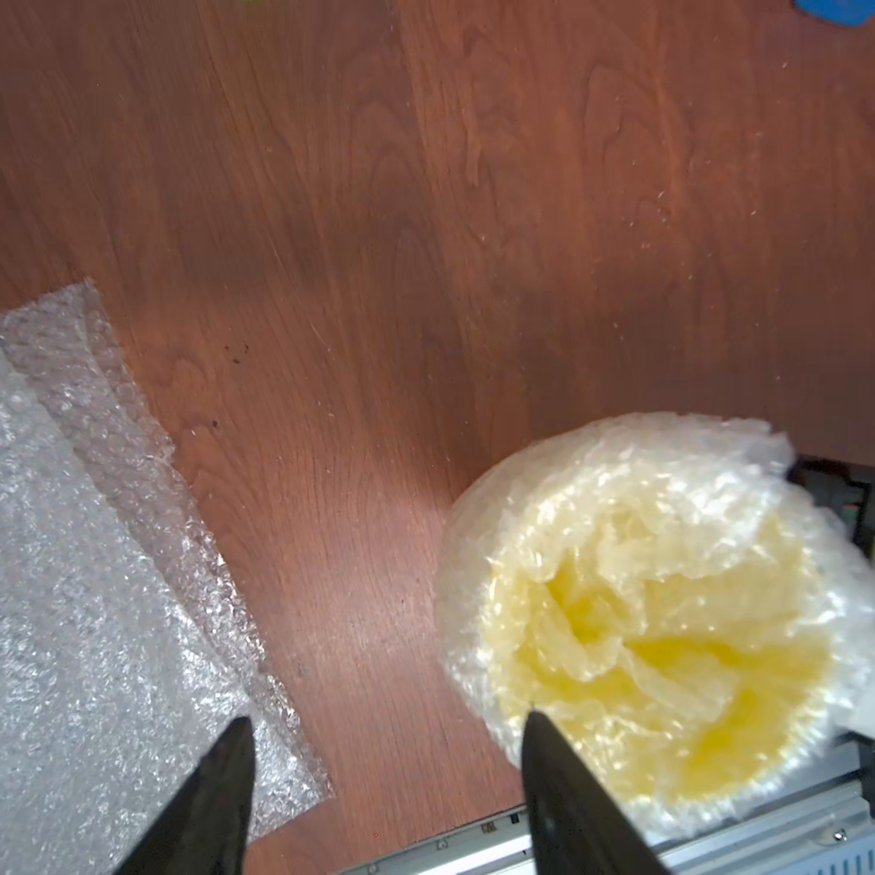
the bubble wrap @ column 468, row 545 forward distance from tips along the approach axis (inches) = 2.0
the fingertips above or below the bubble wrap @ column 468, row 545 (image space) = below
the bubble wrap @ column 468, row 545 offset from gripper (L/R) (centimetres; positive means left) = -2.1
